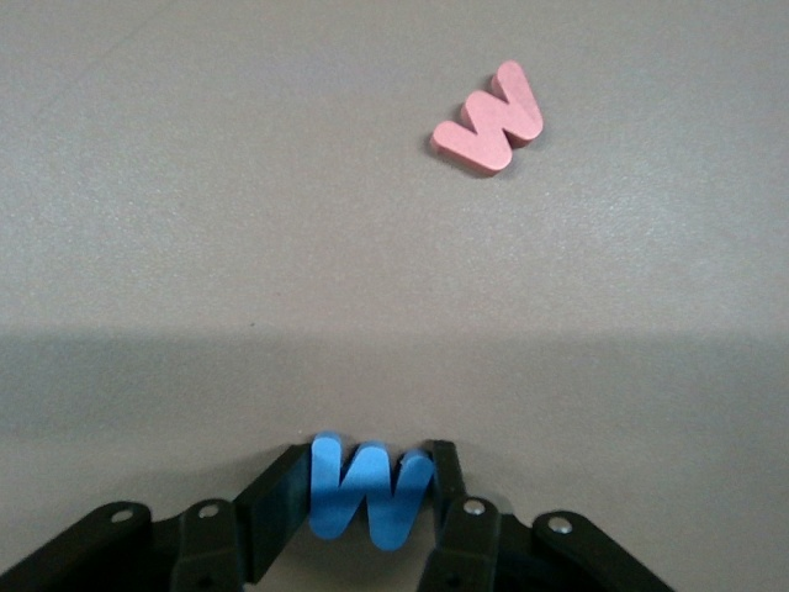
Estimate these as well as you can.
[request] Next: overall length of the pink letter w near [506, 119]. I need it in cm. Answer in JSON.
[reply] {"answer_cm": 3.1}
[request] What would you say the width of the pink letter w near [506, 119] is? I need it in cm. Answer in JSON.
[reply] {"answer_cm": 2.1}
